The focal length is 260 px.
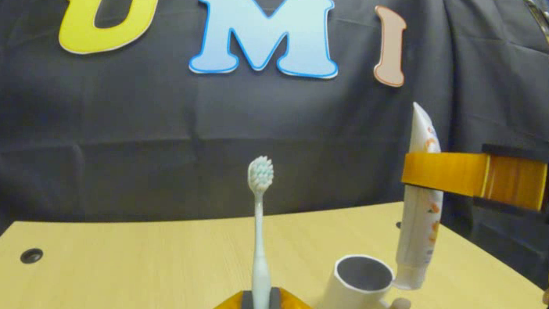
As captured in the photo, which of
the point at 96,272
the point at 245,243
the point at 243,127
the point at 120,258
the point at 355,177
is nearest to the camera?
the point at 96,272

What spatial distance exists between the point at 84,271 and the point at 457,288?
74.0 cm

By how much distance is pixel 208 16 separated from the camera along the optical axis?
601 millimetres

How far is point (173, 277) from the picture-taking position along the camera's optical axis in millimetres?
361

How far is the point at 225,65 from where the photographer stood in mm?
645

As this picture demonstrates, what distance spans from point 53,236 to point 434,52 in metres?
1.40

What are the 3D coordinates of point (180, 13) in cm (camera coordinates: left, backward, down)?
(25.7, -58.3, -47.8)

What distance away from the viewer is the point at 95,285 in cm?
29.2

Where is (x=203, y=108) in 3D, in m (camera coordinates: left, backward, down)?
(0.189, -0.653, -0.147)

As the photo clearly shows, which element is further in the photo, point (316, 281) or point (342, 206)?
point (342, 206)

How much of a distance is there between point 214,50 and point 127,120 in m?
0.32

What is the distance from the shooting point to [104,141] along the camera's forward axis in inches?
22.88

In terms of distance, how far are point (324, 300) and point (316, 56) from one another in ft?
2.28

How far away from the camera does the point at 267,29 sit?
0.65m

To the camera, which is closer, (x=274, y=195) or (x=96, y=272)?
(x=96, y=272)

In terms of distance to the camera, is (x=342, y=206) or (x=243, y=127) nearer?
(x=243, y=127)

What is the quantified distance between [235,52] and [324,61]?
259mm

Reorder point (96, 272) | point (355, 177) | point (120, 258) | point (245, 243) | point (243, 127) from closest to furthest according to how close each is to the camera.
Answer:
point (96, 272) < point (120, 258) < point (245, 243) < point (243, 127) < point (355, 177)

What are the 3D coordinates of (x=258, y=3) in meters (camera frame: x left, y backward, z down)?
(0.039, -0.624, -0.521)

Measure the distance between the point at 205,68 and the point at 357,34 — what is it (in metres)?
0.50

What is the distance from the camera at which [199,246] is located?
47.2cm

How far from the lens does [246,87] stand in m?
0.67

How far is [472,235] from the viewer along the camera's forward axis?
694 mm
